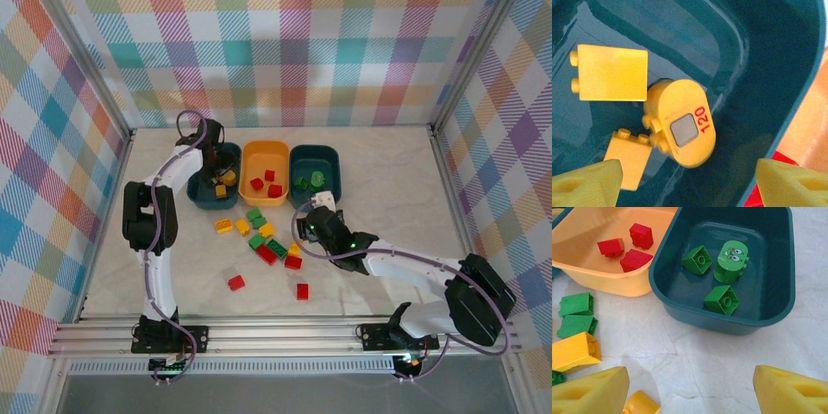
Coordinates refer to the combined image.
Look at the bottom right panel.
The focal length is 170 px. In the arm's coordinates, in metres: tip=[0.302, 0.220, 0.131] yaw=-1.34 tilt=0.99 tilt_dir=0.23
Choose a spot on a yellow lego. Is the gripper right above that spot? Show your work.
Yellow lego: at (640, 405)
Where the gripper would land: (690, 393)
Gap right in the picture ≈ -0.051 m
Gap up in the picture ≈ -0.014 m
Picture right, in the arm's axes = (cos(yaw), sin(yaw)) = (cos(-1.34), sin(-1.34)) = (0.229, -0.973)
Picture up, in the arm's axes = (-sin(yaw), cos(yaw)) = (0.973, 0.229)
Move = gap right × picture right + gap up × picture up = -0.051 × (0.229, -0.973) + (-0.014) × (0.973, 0.229) = (-0.025, 0.046) m
New position = tip + move = (0.302, 0.220) + (-0.025, 0.046) = (0.277, 0.266) m
Length of the move = √((-0.025)² + 0.046²) = 0.052 m
Lined up (within 0.02 m)? 0.052 ≥ 0.02, so no
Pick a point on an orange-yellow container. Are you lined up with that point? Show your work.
Orange-yellow container: at (604, 278)
Where the gripper would land: (690, 393)
Gap right in the picture ≈ -0.103 m
Gap up in the picture ≈ 0.122 m
Picture right, in the arm's axes = (cos(yaw), sin(yaw)) = (cos(-1.34), sin(-1.34)) = (0.229, -0.973)
Picture up, in the arm's axes = (-sin(yaw), cos(yaw)) = (0.973, 0.229)
Move = gap right × picture right + gap up × picture up = -0.103 × (0.229, -0.973) + 0.122 × (0.973, 0.229) = (0.095, 0.128) m
New position = tip + move = (0.302, 0.220) + (0.095, 0.128) = (0.397, 0.348) m
Length of the move = √(0.095² + 0.128²) = 0.159 m
Lined up (within 0.02 m)? 0.159 ≥ 0.02, so no
